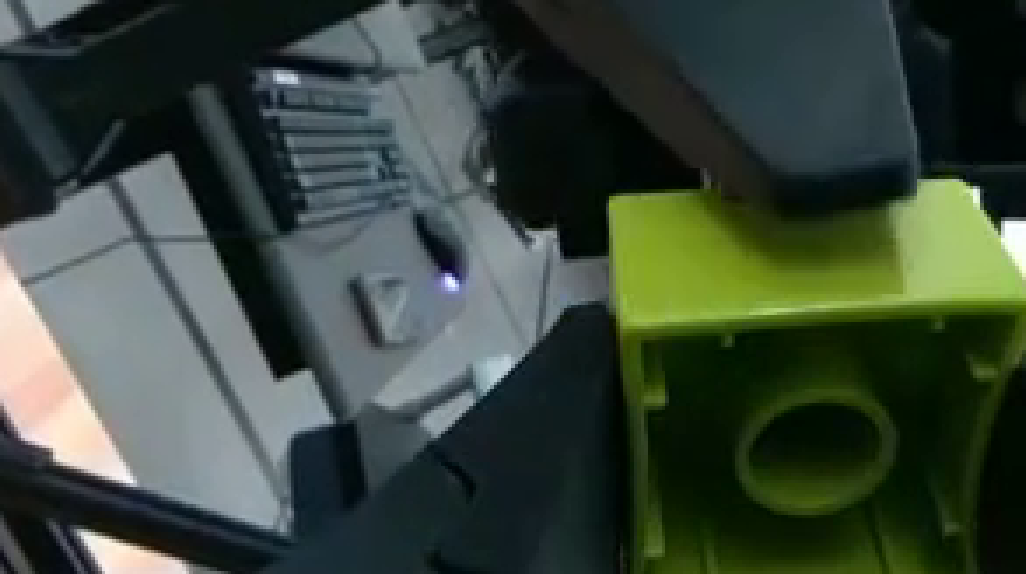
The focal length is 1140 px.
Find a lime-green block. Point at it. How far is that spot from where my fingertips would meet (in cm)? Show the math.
Where the fingertips would meet: pixel (780, 349), depth ≈ 11.0 cm
Lime-green block: pixel (824, 334), depth ≈ 8.9 cm
Ahead = object depth − fingertip depth = 8.9 − 11.0 = -2.1 cm
Right of the fingertips ≈ 0.2 cm
Down from the fingertips ≈ -0.5 cm
Total distance = √(ahead² + right² + down²) = √((-2.1)² + 0.2² + (-0.5)²) = 2.2 cm
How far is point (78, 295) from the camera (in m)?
2.33
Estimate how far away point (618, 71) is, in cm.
10.2
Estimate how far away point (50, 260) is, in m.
2.27
